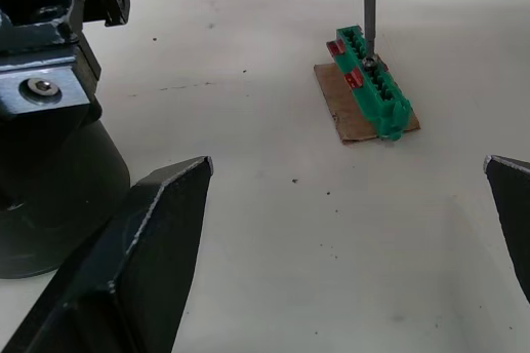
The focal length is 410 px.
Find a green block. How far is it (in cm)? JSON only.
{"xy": [383, 105], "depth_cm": 13.0}
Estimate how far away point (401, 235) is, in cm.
11.3
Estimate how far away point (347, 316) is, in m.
0.099
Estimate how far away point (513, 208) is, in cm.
8.8
